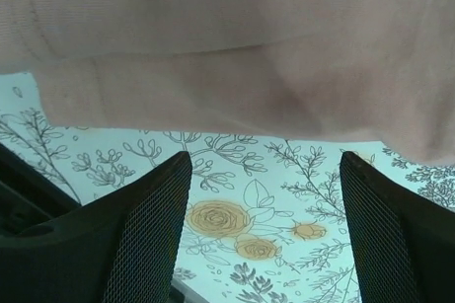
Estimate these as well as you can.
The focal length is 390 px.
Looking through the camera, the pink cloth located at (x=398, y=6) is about 13.8 centimeters away.
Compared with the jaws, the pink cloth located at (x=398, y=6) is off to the right.
